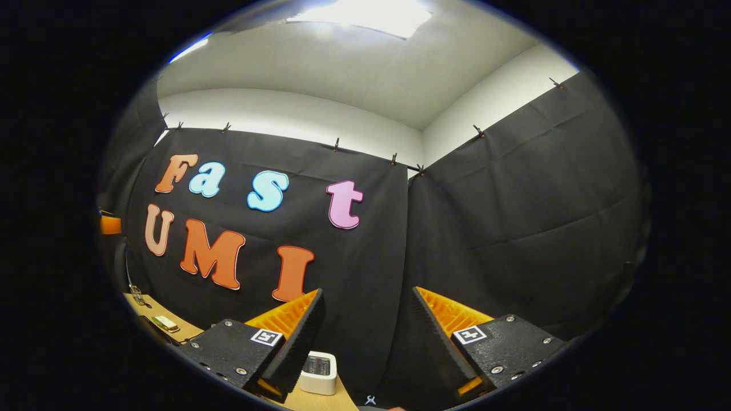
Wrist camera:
* **farther from lens, the spot at pixel (x=217, y=238) or the spot at pixel (x=241, y=174):** the spot at pixel (x=241, y=174)
* **more remote of the spot at pixel (x=283, y=201) and the spot at pixel (x=433, y=109):** the spot at pixel (x=433, y=109)
* **the spot at pixel (x=460, y=238) distance from lens:** 0.645 meters
* **depth reading for the spot at pixel (x=236, y=304):** 0.554 meters
* **the spot at pixel (x=488, y=228) distance from lens:** 0.530 meters
